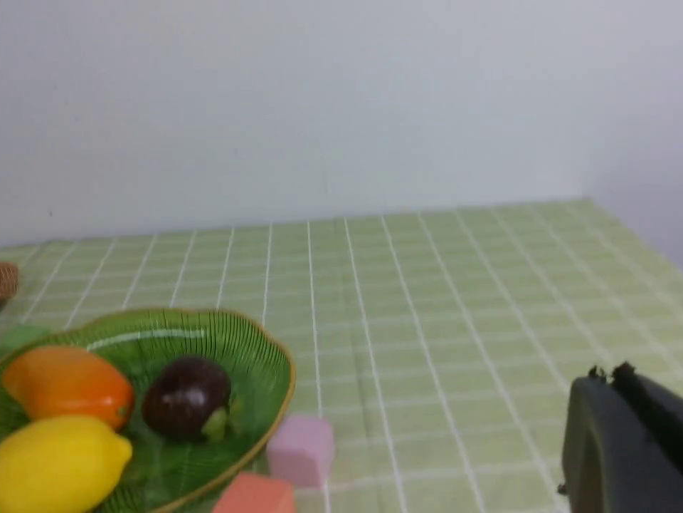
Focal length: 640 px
[INFO] the spot at pixel (77,286) depth (from camera): 71.4 centimeters
[INFO] the spot at pixel (448,338) z distance from camera: 60.2 centimeters
[INFO] the spot at pixel (64,253) range from camera: 79.0 centimeters
